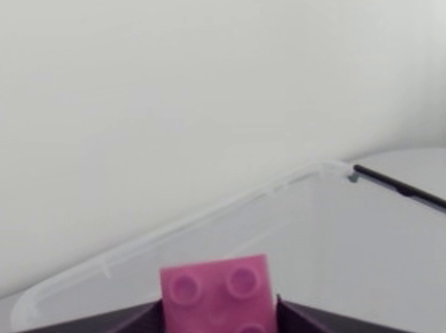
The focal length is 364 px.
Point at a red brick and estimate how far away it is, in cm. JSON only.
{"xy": [222, 313], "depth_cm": 9.9}
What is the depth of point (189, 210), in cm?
57.9
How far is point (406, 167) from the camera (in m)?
0.659
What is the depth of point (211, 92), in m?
0.508
